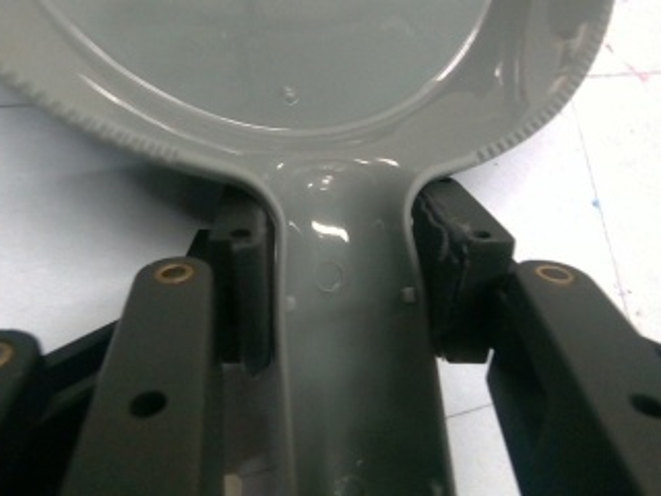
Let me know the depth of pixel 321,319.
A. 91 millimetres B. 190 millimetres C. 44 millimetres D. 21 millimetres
A.
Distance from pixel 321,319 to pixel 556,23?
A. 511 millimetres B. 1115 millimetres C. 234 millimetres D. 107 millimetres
D.
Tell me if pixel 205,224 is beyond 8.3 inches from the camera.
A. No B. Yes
A.
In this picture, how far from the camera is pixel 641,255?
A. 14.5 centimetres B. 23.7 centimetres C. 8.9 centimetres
A.
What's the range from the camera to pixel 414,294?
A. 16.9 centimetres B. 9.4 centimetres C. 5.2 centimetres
B.
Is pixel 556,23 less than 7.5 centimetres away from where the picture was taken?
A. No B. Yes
A.
